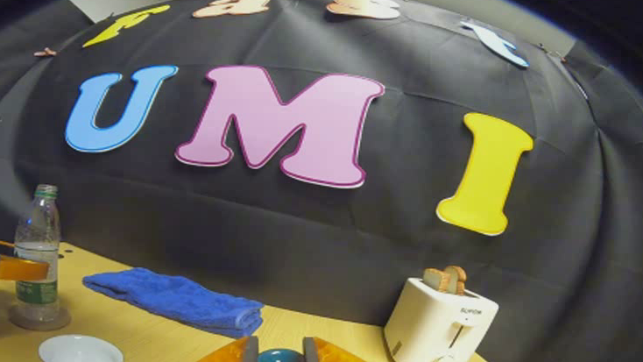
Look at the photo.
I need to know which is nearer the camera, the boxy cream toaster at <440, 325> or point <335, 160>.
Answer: boxy cream toaster at <440, 325>
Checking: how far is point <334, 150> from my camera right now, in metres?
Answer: 0.567
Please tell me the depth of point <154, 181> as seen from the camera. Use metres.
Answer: 0.569
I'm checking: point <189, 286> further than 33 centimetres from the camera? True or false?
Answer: True
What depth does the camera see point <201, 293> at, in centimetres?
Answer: 50.0
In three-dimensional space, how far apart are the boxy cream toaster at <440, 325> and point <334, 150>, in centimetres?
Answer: 40.9
